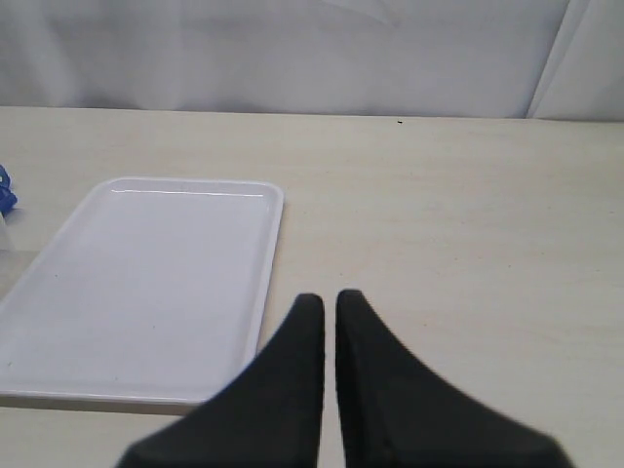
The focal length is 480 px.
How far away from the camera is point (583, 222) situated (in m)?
0.458

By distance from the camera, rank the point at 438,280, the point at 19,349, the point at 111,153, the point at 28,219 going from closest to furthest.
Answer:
the point at 19,349, the point at 438,280, the point at 28,219, the point at 111,153

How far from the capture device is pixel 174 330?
1.125 feet

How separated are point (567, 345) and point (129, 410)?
29.2cm

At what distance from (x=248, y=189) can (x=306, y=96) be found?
234mm

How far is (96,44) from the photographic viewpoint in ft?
2.128

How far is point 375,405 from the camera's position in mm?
67

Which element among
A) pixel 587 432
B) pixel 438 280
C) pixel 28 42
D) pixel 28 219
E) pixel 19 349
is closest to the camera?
pixel 587 432

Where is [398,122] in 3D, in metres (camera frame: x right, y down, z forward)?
(0.119, -0.125, 0.654)

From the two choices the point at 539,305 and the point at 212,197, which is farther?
the point at 212,197

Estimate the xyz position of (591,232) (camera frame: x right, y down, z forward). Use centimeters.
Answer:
(25.7, 1.7, 44.4)

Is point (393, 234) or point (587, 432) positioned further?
point (393, 234)

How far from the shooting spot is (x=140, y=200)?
480 mm

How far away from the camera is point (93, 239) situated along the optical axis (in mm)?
426

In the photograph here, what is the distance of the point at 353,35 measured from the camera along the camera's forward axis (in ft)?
2.033

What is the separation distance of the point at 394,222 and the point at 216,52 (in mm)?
358

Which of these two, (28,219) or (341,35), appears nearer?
(28,219)

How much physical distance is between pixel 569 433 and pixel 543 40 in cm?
49.5

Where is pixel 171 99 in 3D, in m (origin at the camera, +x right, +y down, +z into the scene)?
(-0.199, -0.163, 0.687)

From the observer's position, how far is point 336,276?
1.274 feet

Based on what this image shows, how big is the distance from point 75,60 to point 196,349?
20.18 inches

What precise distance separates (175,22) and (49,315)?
42.2cm

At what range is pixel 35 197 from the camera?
483 millimetres
